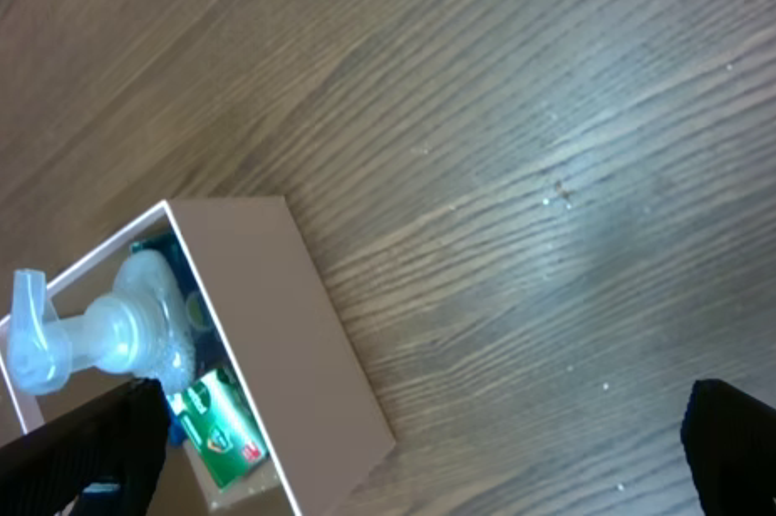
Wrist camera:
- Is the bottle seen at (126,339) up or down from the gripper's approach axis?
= down
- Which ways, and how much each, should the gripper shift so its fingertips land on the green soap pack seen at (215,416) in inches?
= 5.7 left, 8.6 down, 8.5 forward
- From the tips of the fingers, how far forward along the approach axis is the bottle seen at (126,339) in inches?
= 6.0
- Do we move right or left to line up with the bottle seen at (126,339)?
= left
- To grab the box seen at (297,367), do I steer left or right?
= left
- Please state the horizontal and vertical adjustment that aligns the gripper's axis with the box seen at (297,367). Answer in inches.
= 2.8 left, 5.5 down
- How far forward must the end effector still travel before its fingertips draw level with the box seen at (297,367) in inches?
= 6.9
